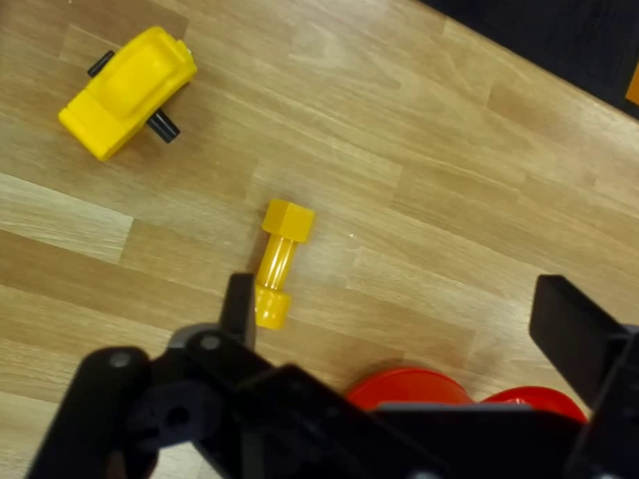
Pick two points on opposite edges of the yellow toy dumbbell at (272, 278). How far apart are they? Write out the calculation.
Actual size ≈ 6.7 cm
Edge pixels: (259, 325), (293, 204)
Size in pixels = √((293 - 259)² + (325 - 204)²) = 126 px
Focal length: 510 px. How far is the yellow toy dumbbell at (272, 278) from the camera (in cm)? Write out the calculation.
Depth = focal length · actual size / size in pixels = 510 · 6.7 / 126 = 27.1 cm
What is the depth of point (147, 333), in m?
0.28
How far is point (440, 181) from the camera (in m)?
0.32
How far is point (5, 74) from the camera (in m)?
0.25
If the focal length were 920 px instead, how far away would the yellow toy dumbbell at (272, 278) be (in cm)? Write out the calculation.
Depth = focal length · actual size / size in pixels = 920 · 6.7 / 126 = 48.9 cm
